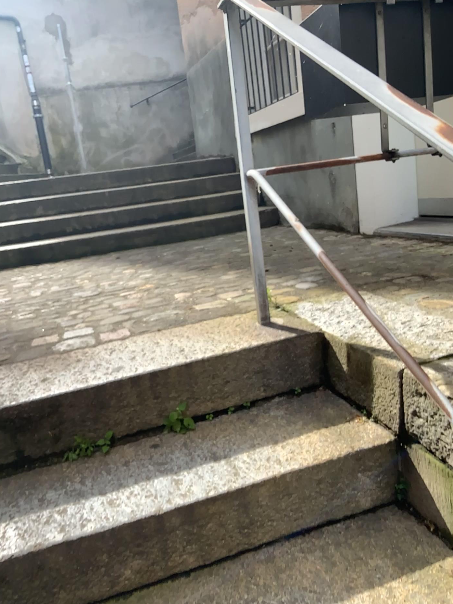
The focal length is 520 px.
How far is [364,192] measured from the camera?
3106mm

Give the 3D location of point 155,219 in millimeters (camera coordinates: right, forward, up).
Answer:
(-576, 4216, 669)

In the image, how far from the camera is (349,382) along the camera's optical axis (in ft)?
4.52

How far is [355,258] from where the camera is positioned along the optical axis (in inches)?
92.2

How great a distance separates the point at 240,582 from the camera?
1.07 metres

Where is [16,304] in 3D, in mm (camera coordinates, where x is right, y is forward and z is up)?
(-942, 2341, -11)

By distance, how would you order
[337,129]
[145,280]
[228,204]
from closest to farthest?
[145,280] → [337,129] → [228,204]

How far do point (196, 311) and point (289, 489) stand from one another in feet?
2.57

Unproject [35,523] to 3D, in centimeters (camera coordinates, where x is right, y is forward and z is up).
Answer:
(-38, 105, -45)

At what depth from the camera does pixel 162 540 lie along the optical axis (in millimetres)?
1080

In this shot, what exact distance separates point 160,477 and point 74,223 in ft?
10.8

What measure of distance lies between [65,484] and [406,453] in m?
0.78

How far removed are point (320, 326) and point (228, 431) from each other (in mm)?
405

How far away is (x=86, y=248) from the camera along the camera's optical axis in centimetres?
385

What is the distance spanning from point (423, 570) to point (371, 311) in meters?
0.66

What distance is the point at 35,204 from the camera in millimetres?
4304

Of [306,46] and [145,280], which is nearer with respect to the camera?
[306,46]

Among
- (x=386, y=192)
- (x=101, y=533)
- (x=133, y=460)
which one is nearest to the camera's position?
(x=101, y=533)

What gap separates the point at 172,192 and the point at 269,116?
1.11 meters

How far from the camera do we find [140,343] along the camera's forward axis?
152cm

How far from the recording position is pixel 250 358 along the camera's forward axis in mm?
1420

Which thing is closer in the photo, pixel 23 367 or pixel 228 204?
pixel 23 367
